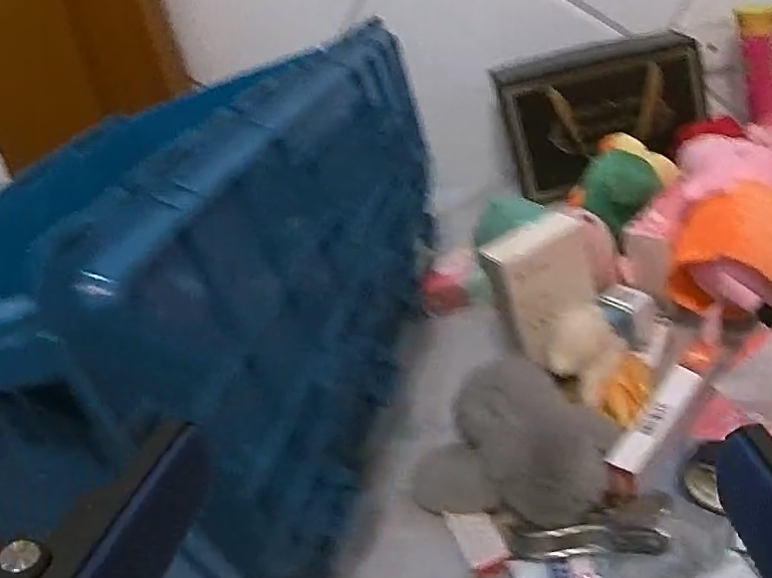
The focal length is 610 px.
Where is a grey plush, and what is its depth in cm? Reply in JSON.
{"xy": [540, 445], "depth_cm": 36.8}
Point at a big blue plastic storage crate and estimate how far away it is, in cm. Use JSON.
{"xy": [213, 256], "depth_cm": 27.1}
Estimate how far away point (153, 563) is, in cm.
8.2
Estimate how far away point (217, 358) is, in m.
0.261
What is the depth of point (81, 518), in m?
0.074
